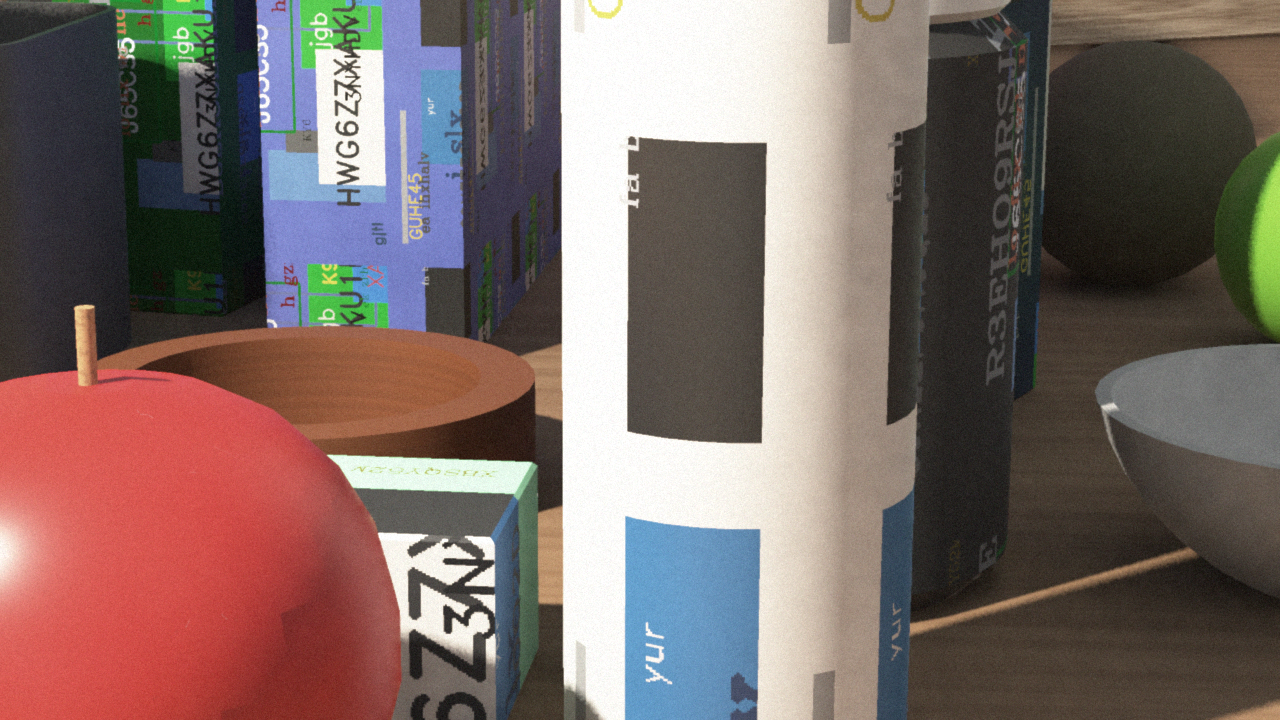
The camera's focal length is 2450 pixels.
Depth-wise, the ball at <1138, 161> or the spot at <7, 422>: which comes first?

The spot at <7, 422>.

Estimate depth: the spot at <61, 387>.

31.6 centimeters.

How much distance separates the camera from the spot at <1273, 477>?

42.5 centimeters.

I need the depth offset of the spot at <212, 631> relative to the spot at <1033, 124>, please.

-29.4 centimeters.

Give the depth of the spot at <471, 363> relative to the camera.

53.7 centimeters.

